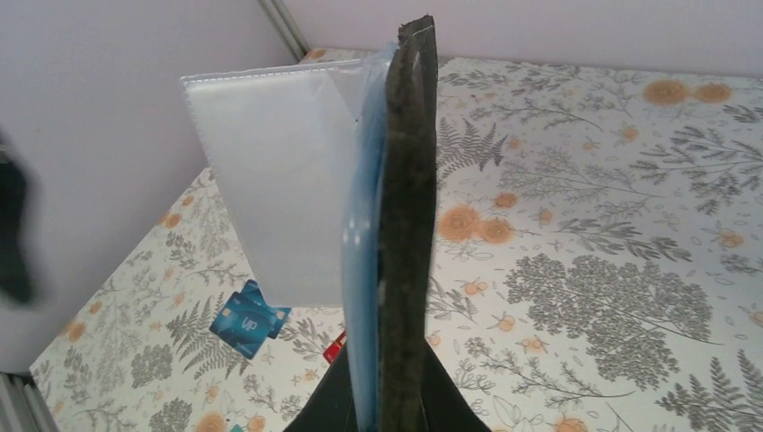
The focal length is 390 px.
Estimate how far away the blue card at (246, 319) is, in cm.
43.1
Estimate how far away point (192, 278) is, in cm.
53.1
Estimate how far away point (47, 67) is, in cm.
50.6
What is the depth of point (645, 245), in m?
0.340
